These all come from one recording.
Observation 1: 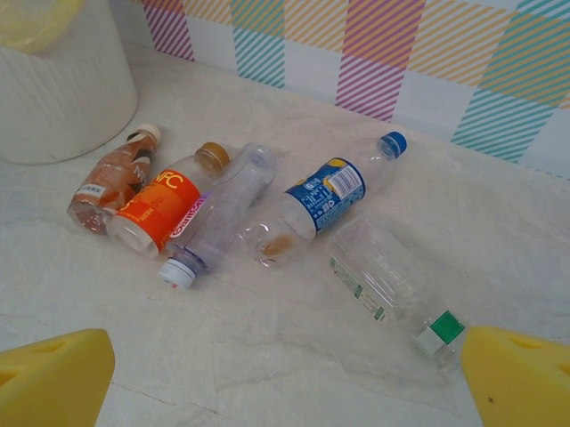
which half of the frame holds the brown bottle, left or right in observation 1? left
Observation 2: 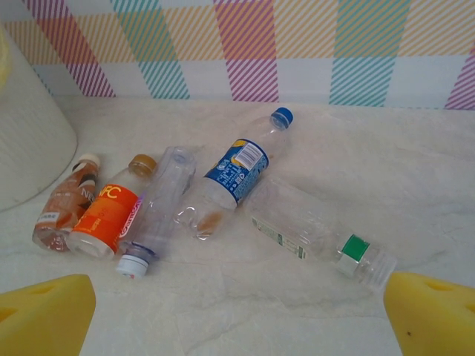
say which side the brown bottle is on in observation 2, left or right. left
